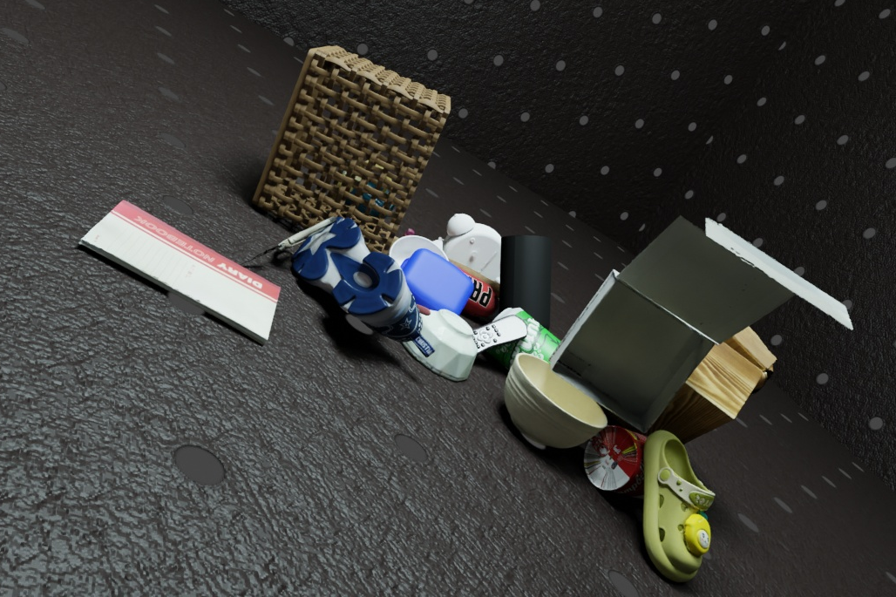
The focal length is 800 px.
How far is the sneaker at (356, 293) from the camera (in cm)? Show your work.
Opposite edges: (300, 233), (433, 352)
True span parallel to the image plane ~ 23.9 cm
Span in the image = sqrt((433 - 300)**2 + (352 - 233)**2) = 178 px
Distance = focal length * true span / span in the image = 800 * 23.9 / 178 = 107.4 cm
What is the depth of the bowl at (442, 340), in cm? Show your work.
Opposite edges: (420, 316), (477, 353)
True span parallel to the image plane ~ 9.5 cm
Span in the image = sqrt((477 - 420)**2 + (353 - 316)**2) = 68 px
Distance = focal length * true span / span in the image = 800 * 9.5 / 68 = 111.8 cm
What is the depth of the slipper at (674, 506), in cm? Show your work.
Opposite edges: (674, 435), (671, 581)
True span parallel to the image plane ~ 18.1 cm
Span in the image = sqrt((674 - 671)**2 + (581 - 435)**2) = 146 px
Distance = focal length * true span / span in the image = 800 * 18.1 / 146 = 99.2 cm
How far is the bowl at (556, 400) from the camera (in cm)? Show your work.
Opposite edges: (514, 357), (604, 427)
True span parallel to the image plane ~ 15.5 cm
Span in the image = sqrt((604 - 514)**2 + (427 - 357)**2) = 114 px
Distance = focal length * true span / span in the image = 800 * 15.5 / 114 = 108.8 cm
